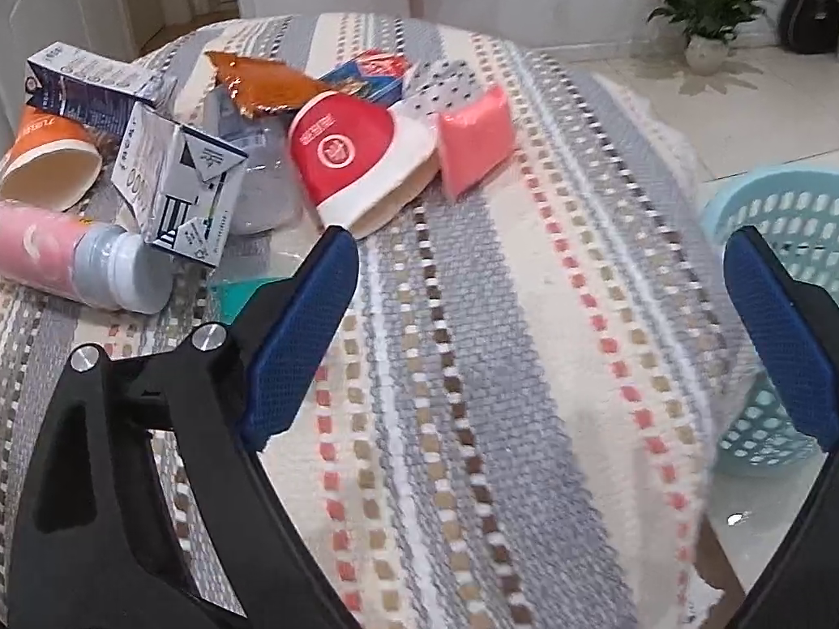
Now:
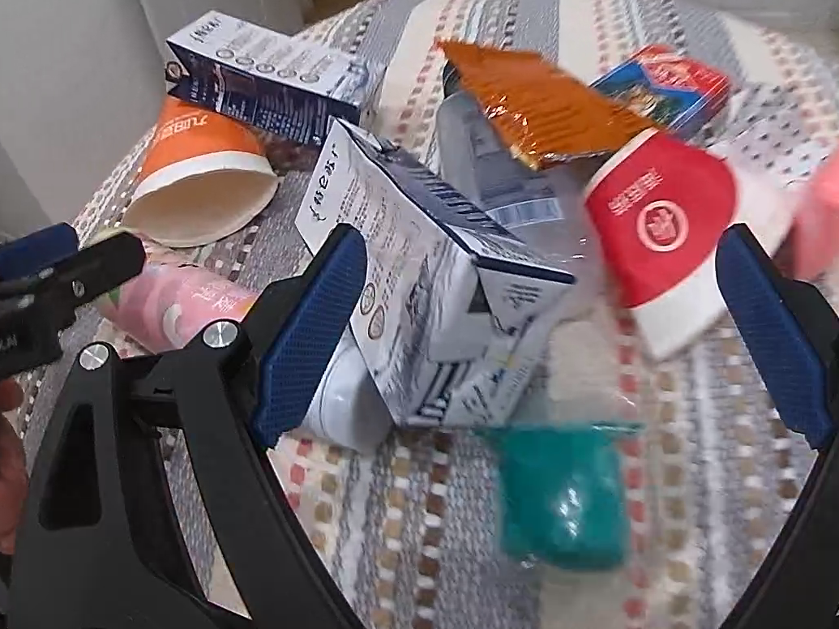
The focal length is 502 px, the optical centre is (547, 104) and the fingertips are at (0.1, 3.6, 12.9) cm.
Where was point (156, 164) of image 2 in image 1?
[19, 152]
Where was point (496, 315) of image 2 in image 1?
[199, 170]
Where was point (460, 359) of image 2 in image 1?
[179, 199]
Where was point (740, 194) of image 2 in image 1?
[398, 130]
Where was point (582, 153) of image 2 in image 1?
[282, 107]
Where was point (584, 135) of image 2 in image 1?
[291, 100]
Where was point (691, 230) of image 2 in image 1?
[357, 153]
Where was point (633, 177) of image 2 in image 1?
[315, 120]
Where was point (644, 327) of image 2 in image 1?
[324, 217]
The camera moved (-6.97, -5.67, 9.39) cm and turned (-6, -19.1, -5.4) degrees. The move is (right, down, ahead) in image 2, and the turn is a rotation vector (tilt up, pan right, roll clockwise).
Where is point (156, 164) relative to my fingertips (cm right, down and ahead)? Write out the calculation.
Match in image 1: (19, 152)
Lens distortion: too large to triangulate
Depth ≈ 20.9 cm
Right of the camera ≈ -21.3 cm
Down from the camera ≈ 3.3 cm
From the fingertips = (right, down, depth) - fingertips = (-21.3, 3.3, 20.9) - (0.1, 3.6, 12.9) = (-21.4, -0.3, 8.0) cm
Between the fingers? no
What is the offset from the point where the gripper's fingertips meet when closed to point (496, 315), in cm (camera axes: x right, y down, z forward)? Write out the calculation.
Match in image 1: (199, 170)
Lens distortion: large, but it has little effect on this depth
Without the rotation = (199, 170) rotated by (6, 19.1, 5.4) degrees = (406, 90)
Shift in y = 90 - 315 = -225 px
Pixels from centre = 90 - 104 = -14 px
Depth = (focal length * move down - pixels from centre * move ahead) / shift = (502 * (-5.67) - (-14) * 9.39) / (-225) = (-2846.34 - (-131.46)) / (-225) = -2714.88 / (-225) = 12.1 cm
Right of the camera ≈ -1.3 cm
Down from the camera ≈ 5.4 cm
From the fingertips = (right, down, depth) - fingertips = (-1.3, 5.4, 12.1) - (0.1, 3.6, 12.9) = (-1.4, 1.8, -0.8) cm
Between the fingers? maybe
